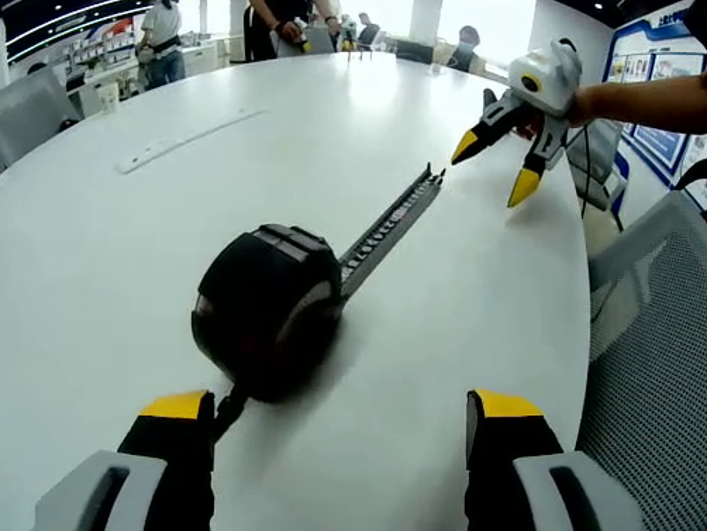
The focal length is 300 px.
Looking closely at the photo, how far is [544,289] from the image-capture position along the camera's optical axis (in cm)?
25.3

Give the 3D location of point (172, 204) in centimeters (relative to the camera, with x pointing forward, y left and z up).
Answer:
(28.3, 20.1, 6.6)

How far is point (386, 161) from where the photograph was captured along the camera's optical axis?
39.2 cm

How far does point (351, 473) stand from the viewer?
140mm

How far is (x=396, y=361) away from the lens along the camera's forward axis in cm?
19.4

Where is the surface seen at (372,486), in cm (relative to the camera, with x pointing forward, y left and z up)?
(13.5, -1.1, -12.6)

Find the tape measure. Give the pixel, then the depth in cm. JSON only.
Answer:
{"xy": [269, 313], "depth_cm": 11.7}

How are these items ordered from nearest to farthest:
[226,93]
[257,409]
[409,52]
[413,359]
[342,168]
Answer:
[257,409] → [413,359] → [342,168] → [226,93] → [409,52]

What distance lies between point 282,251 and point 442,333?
0.465ft

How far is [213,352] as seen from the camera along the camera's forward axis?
0.403 ft

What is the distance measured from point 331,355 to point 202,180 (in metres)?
0.267

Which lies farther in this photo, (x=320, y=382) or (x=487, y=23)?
(x=487, y=23)

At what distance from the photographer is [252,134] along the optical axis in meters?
0.427

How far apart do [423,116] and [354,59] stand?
0.898 m

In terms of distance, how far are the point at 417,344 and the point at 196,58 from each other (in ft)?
13.359

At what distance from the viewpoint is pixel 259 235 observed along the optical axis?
0.436 ft

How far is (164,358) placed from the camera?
0.169 metres

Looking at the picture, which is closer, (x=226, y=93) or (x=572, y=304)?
(x=572, y=304)
